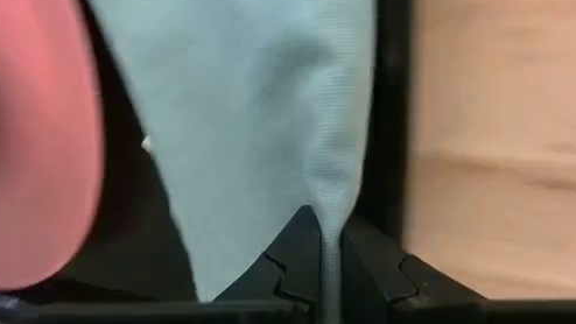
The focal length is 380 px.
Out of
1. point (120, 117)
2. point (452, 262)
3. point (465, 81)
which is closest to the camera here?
point (465, 81)

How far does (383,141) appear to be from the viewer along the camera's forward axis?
120 millimetres

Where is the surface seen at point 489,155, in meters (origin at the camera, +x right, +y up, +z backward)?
(0.065, 0.002, -0.121)

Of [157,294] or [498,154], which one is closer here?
[498,154]

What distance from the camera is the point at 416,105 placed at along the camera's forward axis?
123mm

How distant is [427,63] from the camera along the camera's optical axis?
0.388ft

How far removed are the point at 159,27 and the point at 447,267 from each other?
0.14 meters

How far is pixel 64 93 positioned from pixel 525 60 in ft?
0.56

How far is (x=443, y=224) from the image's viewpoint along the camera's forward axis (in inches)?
5.28

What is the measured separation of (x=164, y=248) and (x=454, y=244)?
128 millimetres

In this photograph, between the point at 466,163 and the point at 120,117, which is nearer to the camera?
the point at 466,163

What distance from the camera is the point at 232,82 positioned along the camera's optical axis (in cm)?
13.2

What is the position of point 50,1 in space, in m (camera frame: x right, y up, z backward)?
(-0.090, 0.061, -0.145)

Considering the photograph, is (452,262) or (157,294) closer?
(452,262)

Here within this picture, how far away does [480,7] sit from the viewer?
0.355 feet

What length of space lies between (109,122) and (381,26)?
0.397 ft

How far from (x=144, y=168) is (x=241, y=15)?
0.08 meters

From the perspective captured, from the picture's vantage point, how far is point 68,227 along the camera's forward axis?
18.1 centimetres

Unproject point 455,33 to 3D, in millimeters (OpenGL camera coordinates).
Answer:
(51, 39, -113)

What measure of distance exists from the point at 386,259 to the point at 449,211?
7.0 cm

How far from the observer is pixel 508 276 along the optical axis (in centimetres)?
13.2

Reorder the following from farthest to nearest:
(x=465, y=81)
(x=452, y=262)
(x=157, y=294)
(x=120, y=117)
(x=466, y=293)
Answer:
(x=157, y=294)
(x=120, y=117)
(x=452, y=262)
(x=465, y=81)
(x=466, y=293)

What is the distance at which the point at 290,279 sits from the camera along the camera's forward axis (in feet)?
0.21
